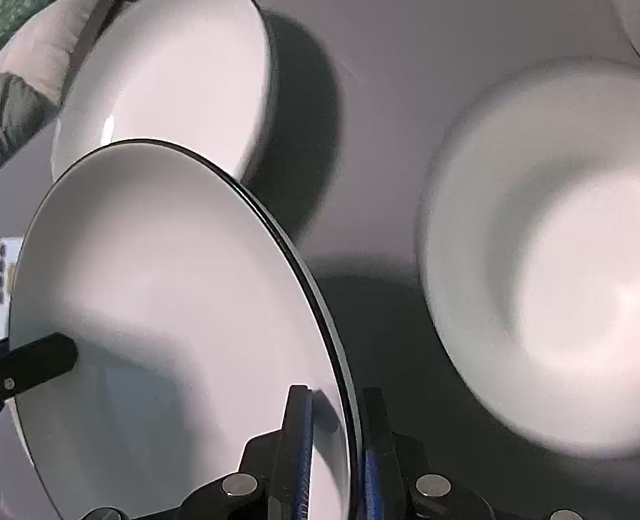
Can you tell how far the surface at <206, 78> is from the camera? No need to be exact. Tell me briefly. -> Estimated at 23 cm.
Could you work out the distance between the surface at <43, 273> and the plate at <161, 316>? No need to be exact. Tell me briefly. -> It comes to 6 cm.
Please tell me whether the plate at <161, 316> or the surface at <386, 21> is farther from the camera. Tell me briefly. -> The surface at <386, 21>, it's more distant.
